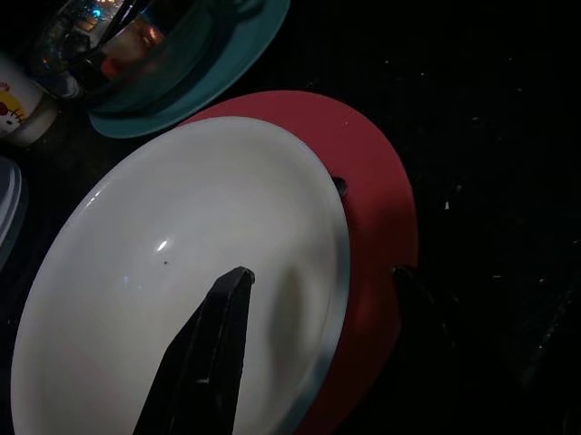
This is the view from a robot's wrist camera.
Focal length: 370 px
What depth does the camera see the point at column 510, row 344 at? A rough figure will do.
approx. 5 inches
Please report the distance between the lens and the point at column 353, row 125. A rough figure will do.
approx. 8 inches
Check whether the distance from the camera to the point at column 189, row 161 exceeds 3 inches. True or false?
true
